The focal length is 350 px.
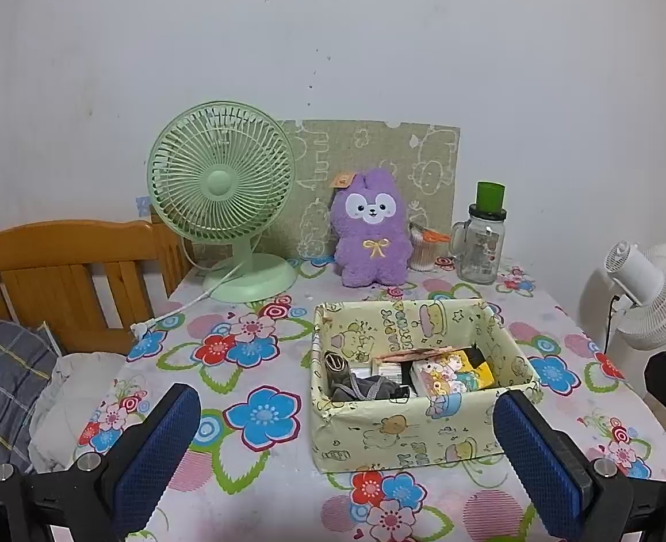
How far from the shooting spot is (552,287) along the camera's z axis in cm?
79.5

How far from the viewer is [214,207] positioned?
46.7 cm

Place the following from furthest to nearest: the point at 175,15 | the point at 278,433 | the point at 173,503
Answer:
1. the point at 175,15
2. the point at 278,433
3. the point at 173,503

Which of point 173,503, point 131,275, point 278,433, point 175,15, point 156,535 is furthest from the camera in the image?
point 131,275

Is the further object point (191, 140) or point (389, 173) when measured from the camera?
point (389, 173)

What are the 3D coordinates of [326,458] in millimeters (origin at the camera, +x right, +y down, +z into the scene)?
(-7, 157, 269)

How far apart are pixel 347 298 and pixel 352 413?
13.91 inches

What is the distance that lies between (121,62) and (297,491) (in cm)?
80.7

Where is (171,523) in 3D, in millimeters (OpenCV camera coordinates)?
(-144, 217, 227)

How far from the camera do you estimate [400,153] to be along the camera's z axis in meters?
0.665

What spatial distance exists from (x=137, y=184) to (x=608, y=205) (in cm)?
113.0

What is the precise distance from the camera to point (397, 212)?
2.060 feet

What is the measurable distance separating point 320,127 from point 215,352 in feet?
1.472

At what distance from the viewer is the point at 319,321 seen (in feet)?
1.163

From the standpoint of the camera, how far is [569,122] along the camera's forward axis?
62.2 centimetres

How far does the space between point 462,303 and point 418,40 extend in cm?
51.8

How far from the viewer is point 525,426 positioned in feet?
0.269

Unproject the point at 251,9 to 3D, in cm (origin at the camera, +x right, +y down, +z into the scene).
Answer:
(-16.1, -50.2, 53.1)

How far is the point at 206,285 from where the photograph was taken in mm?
613

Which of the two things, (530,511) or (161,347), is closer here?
(530,511)

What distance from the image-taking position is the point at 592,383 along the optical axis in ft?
1.193

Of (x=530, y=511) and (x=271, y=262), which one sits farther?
(x=271, y=262)

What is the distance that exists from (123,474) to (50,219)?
919 mm
